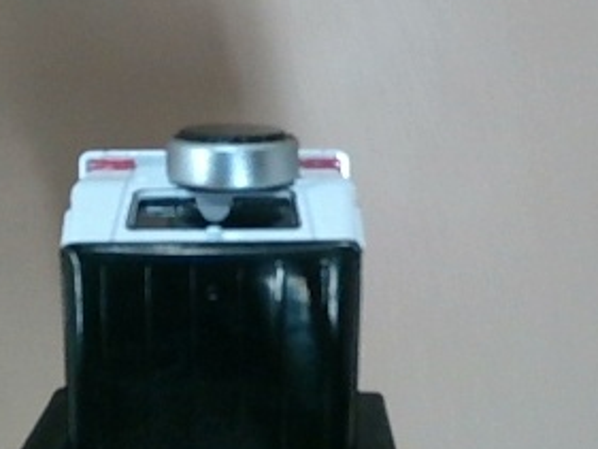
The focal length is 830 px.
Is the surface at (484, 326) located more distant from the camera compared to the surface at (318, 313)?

yes

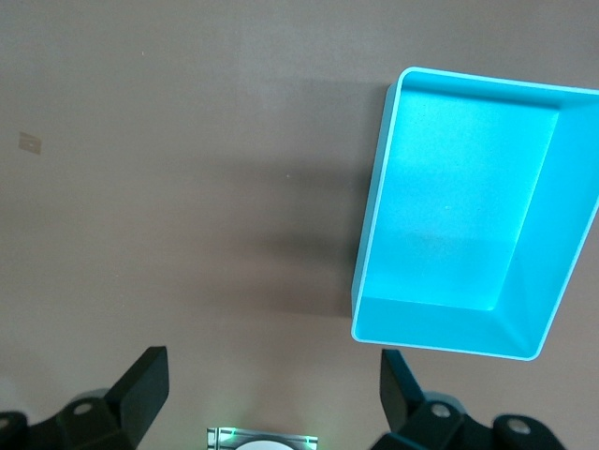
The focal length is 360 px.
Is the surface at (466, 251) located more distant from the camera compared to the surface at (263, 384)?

no

